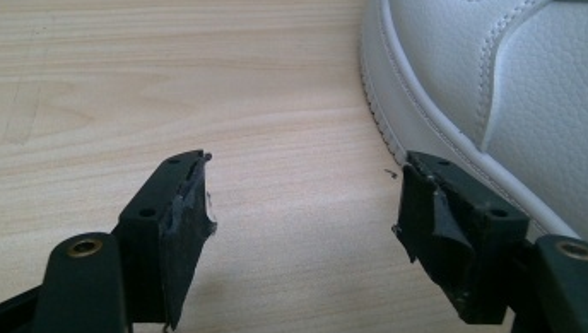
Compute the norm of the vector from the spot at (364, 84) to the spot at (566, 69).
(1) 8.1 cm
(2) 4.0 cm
1
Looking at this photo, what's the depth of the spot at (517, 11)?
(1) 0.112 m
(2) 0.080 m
1
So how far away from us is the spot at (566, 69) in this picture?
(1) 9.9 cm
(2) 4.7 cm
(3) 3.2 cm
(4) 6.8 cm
1
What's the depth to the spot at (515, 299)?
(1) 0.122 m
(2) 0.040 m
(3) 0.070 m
3
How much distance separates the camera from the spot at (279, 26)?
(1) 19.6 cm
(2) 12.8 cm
1
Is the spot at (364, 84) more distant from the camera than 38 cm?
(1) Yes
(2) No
2
